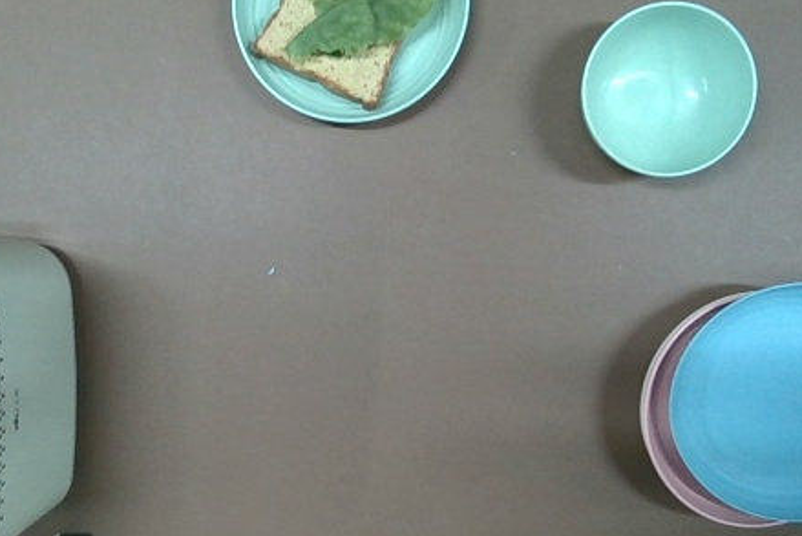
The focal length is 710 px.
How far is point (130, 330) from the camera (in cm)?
64.3
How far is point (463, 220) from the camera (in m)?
0.62
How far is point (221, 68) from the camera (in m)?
0.62
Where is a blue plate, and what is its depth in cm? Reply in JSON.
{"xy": [799, 399], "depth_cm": 58.2}
